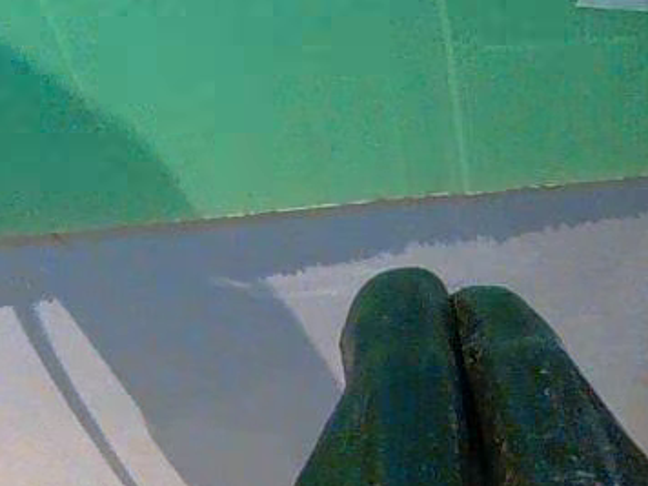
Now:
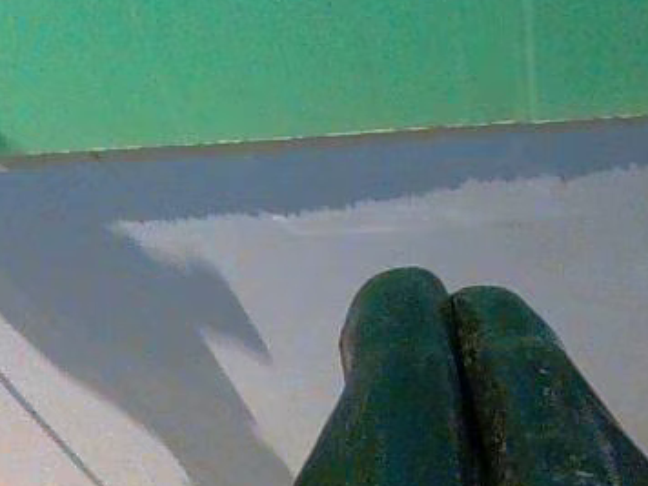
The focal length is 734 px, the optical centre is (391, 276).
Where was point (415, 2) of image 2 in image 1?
[353, 90]
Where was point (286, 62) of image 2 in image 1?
[236, 146]
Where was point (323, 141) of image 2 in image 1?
[275, 215]
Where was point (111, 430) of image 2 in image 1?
out of view
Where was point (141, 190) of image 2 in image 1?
[102, 266]
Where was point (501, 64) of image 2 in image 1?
[435, 142]
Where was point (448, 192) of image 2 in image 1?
[395, 257]
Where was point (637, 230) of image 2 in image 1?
[573, 285]
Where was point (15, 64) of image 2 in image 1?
out of view
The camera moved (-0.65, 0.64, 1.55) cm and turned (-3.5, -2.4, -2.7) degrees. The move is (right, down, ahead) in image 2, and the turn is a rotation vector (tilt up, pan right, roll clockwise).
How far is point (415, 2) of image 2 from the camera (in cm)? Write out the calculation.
Match in image 1: (353, 90)
Lens distortion: small
Corrected for the turn = (353, 90) rotated by (3.5, 2.4, 2.7) degrees = (393, 41)
Disparity in y = 41 - 2 = 39 px
Pixels from centre = 41 - 276 = -235 px
Depth = (focal length · move down - pixels from centre · move ahead) / disparity = (734 · 0.64 - (-235) · 1.55) / 39 = (469.76 - (-364.25)) / 39 = 834.01 / 39 = 21.4 cm
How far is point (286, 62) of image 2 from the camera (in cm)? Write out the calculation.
Match in image 1: (236, 146)
Lens distortion: small
Corrected for the turn = (236, 146) rotated by (3.5, 2.4, 2.7) degrees = (273, 94)
Disparity in y = 94 - 62 = 32 px
Pixels from centre = 94 - 276 = -182 px
Depth = (focal length · move down - pixels from centre · move ahead) / disparity = (734 · 0.64 - (-182) · 1.55) / 32 = (469.76 - (-282.1)) / 32 = 751.86 / 32 = 23.5 cm
